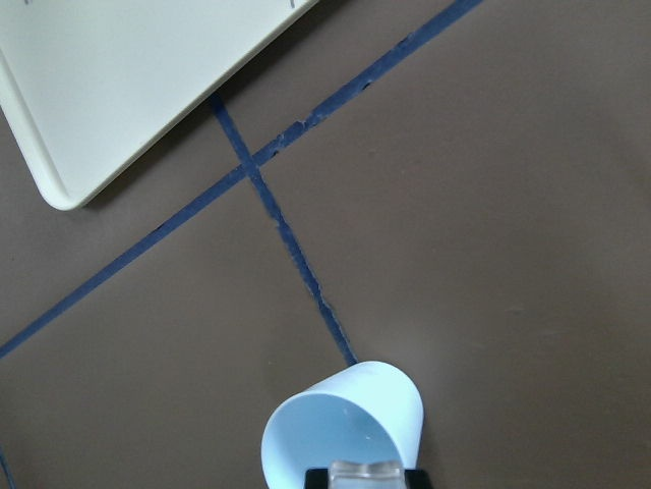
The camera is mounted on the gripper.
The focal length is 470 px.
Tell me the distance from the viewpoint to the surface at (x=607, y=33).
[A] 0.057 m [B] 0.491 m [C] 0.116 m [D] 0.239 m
[D]
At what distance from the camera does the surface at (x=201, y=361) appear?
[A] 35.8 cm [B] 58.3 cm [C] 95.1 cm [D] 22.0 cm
[A]
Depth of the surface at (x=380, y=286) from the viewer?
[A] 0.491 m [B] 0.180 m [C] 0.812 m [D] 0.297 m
[D]
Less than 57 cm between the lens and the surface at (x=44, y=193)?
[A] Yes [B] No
[A]
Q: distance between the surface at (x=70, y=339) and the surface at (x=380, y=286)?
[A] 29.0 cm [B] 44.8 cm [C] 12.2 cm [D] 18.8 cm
[A]
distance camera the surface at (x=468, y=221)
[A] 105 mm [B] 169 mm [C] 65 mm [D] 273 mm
[D]
